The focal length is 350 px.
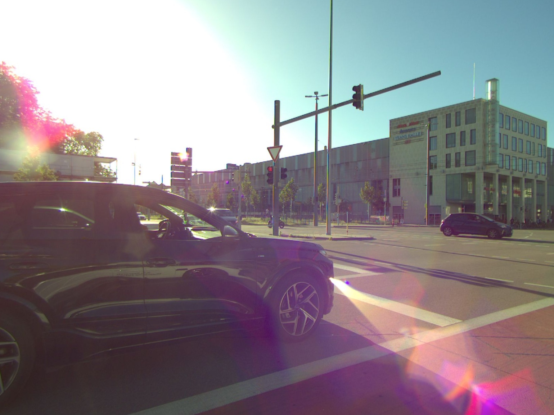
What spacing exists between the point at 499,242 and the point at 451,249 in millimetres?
5189

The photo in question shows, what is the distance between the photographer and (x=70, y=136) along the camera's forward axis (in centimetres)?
6521

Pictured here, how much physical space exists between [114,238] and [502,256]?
12.3 meters

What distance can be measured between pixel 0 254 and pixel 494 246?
55.8 feet

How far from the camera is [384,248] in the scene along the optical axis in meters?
13.0

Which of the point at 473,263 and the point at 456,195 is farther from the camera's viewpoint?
the point at 456,195

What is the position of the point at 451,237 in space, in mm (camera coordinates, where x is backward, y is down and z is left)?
(-19510, 1560, -9299)

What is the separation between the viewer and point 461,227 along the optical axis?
2316 centimetres

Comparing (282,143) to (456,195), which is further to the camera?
(456,195)

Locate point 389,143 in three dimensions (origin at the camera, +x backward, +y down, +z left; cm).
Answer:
(-7516, -1283, -2329)

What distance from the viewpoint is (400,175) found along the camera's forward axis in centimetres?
7298

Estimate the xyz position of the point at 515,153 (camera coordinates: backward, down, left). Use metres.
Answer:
(-69.88, -9.83, -45.17)

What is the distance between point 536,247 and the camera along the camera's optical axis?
1499 cm

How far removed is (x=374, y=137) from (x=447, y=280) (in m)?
74.4

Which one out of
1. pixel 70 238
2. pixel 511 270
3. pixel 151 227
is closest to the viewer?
pixel 70 238

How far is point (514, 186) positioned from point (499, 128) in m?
11.6

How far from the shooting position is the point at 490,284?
7245 millimetres

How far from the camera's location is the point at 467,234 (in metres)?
22.6

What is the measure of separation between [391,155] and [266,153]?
63.6 metres

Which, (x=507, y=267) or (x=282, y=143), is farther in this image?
(x=282, y=143)

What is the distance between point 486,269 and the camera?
910 cm

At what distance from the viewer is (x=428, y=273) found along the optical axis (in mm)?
8138

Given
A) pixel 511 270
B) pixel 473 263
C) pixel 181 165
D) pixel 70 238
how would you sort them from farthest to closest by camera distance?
pixel 181 165
pixel 473 263
pixel 511 270
pixel 70 238
